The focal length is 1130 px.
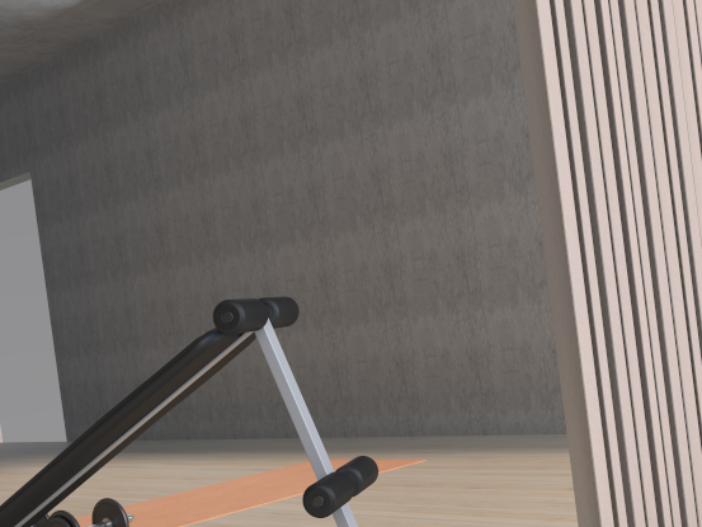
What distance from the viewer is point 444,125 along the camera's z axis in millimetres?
5589

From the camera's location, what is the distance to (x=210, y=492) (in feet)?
15.5

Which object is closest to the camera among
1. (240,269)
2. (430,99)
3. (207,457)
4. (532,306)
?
(532,306)

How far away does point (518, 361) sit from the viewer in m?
5.35

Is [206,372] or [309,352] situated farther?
[309,352]

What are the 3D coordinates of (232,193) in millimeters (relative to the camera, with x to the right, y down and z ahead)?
(-710, -416, 6798)

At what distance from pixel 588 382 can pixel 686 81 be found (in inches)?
18.1

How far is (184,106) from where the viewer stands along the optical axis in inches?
279

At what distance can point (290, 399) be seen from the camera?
278cm

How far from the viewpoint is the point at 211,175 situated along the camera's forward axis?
6935 millimetres

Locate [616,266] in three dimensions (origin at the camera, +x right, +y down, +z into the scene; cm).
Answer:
(31, 0, 133)

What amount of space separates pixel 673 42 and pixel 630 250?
0.99 ft

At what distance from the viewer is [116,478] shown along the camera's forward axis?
18.7 ft

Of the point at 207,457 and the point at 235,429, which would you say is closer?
the point at 207,457

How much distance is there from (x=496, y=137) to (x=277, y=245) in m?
1.68

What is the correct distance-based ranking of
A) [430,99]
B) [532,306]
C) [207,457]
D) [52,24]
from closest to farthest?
[532,306]
[430,99]
[207,457]
[52,24]

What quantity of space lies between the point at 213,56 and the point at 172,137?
65cm

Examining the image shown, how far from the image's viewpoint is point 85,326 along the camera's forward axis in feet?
26.6

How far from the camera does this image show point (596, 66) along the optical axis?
1.34 metres

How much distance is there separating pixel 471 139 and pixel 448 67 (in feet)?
1.22

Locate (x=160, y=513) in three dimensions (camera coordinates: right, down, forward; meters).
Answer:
(-0.74, 0.97, 4.31)

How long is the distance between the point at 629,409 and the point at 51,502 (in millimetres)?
2148
